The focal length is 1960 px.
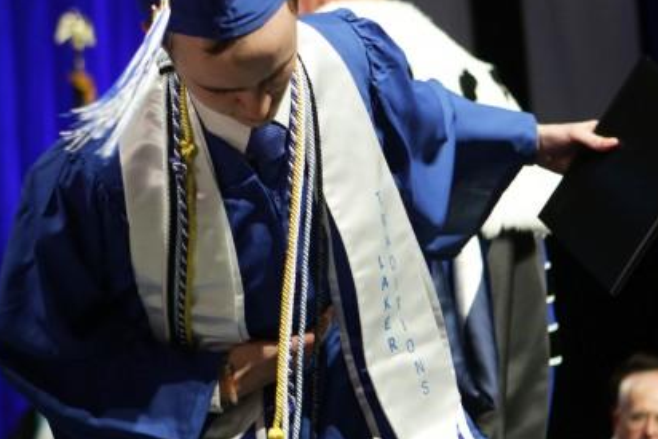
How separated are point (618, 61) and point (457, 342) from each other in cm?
452

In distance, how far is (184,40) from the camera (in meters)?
2.46

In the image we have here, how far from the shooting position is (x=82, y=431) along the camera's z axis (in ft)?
8.51

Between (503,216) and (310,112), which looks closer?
(310,112)

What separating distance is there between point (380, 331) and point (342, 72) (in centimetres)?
35

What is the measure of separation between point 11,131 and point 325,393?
447 centimetres

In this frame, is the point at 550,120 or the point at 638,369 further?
the point at 550,120

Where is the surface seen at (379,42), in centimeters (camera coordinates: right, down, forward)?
(7, -25, 276)

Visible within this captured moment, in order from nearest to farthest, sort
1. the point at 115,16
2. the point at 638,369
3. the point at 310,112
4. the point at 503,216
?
the point at 310,112, the point at 503,216, the point at 638,369, the point at 115,16

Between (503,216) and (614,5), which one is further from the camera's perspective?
(614,5)

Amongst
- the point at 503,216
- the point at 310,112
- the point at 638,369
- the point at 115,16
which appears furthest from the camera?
the point at 115,16

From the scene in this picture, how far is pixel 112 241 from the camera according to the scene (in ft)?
8.55

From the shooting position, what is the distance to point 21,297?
2.62 metres

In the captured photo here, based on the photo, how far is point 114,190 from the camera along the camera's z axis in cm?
259

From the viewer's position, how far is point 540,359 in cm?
401

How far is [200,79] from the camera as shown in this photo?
2.49m

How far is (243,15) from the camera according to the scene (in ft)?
7.90

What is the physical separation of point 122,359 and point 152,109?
0.34 m

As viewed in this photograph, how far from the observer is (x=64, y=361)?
262 cm

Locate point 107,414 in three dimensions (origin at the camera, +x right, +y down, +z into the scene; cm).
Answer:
(-29, 26, 260)

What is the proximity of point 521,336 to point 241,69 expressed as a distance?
5.59 ft

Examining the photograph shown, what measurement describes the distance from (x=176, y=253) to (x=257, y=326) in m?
0.17

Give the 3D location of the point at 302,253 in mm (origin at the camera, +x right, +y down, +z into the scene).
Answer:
(-35, 44, 2588)
